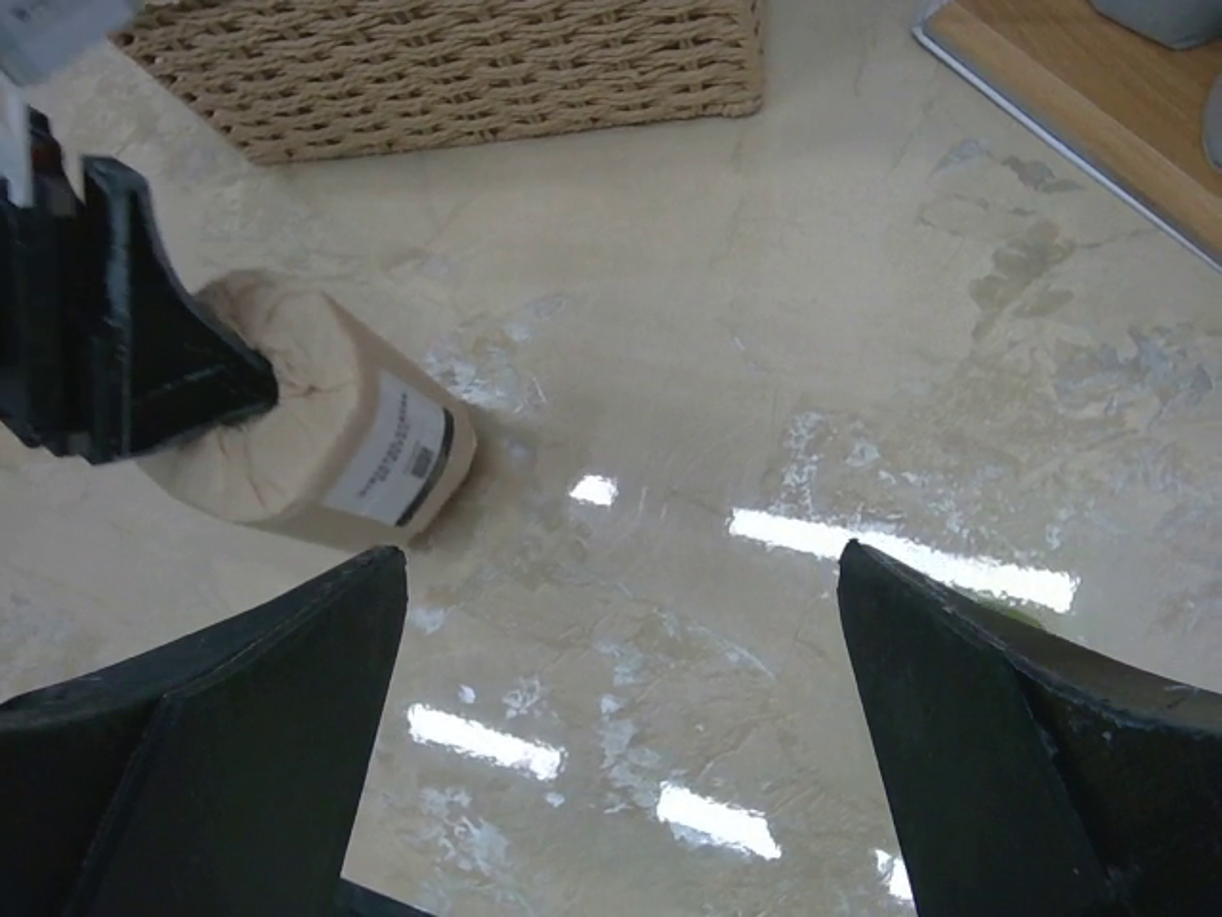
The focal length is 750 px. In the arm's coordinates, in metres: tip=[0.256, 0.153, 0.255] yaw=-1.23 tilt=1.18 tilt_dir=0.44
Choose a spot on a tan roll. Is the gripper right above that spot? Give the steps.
Tan roll: at (350, 467)
Going straight down, the gripper lands at: (738, 640)
Offset right in the image ≈ -0.141 m
Offset up in the image ≈ 0.063 m
Image right, in the arm's axes = (cos(yaw), sin(yaw)) = (cos(-1.23), sin(-1.23)) = (0.334, -0.942)
Image up, in the arm's axes = (-sin(yaw), cos(yaw)) = (0.942, 0.334)
Move = offset right * image right + offset up * image up = -0.141 * (0.334, -0.942) + 0.063 * (0.942, 0.334) = (0.012, 0.154) m
Target = tip + move = (0.256, 0.153) + (0.012, 0.154) = (0.268, 0.307) m
Distance to move = sqrt(0.012^2 + 0.154^2) = 0.154 m
Lined up (within 0.02 m)? 0.154 >= 0.02, so no
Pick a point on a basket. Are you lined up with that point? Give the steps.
Basket: at (298, 81)
Going straight down, the gripper lands at: (738, 640)
Offset right in the image ≈ -0.227 m
Offset up in the image ≈ 0.309 m
Image right, in the arm's axes = (cos(yaw), sin(yaw)) = (cos(-1.23), sin(-1.23)) = (0.334, -0.942)
Image up, in the arm's axes = (-sin(yaw), cos(yaw)) = (0.942, 0.334)
Move = offset right * image right + offset up * image up = -0.227 * (0.334, -0.942) + 0.309 * (0.942, 0.334) = (0.215, 0.317) m
Target = tip + move = (0.256, 0.153) + (0.215, 0.317) = (0.471, 0.470) m
Distance to move = sqrt(0.215^2 + 0.317^2) = 0.383 m
Lined up (within 0.02 m)? 0.383 >= 0.02, so no
